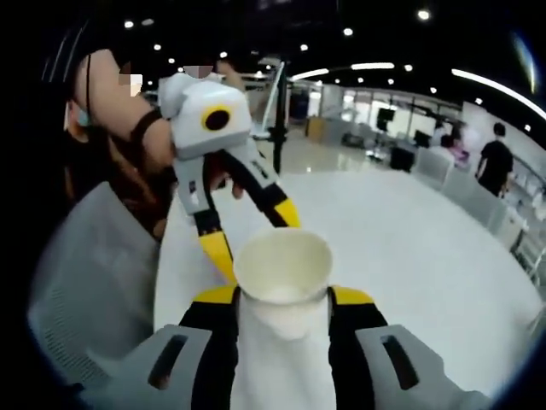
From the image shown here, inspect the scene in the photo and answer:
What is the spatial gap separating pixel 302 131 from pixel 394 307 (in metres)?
5.822

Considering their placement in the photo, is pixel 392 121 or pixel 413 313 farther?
pixel 392 121

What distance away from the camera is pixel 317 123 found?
188.49 inches

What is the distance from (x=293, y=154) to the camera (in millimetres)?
3826

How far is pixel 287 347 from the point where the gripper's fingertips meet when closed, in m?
0.124

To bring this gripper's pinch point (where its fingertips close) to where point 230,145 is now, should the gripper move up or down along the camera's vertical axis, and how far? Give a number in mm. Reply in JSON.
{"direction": "up", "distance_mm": 121}

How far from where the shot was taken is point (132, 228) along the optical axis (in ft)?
0.833

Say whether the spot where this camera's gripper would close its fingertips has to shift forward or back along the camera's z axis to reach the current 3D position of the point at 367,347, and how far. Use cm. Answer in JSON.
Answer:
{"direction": "back", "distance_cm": 8.0}

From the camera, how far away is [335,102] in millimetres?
4841

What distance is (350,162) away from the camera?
372.6 centimetres

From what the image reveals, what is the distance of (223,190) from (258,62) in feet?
19.011

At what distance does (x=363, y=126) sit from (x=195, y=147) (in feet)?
18.624

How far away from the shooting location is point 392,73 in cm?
331.4

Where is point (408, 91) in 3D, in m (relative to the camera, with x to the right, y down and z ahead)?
(3.713, -3.430, 3.509)

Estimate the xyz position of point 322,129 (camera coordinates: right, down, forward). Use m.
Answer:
(1.159, -2.284, 4.806)

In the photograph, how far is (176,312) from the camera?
0.191 meters

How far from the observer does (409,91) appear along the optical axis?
3.489 metres

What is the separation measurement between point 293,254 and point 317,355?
0.500 feet

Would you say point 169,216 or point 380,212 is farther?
point 380,212

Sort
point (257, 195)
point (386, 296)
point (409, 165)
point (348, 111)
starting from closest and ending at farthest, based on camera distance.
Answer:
1. point (257, 195)
2. point (386, 296)
3. point (409, 165)
4. point (348, 111)

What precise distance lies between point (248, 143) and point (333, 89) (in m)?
6.138

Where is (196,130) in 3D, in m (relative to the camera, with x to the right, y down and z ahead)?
(-0.075, -0.068, 0.136)

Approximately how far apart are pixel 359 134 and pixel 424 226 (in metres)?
5.267

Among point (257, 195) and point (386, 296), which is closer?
point (257, 195)

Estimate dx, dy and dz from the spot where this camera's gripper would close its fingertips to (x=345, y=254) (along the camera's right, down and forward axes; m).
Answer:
(0.109, 0.032, 0.196)

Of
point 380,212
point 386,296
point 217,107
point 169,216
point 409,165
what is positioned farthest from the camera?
point 409,165

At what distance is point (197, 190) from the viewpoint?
15.7cm
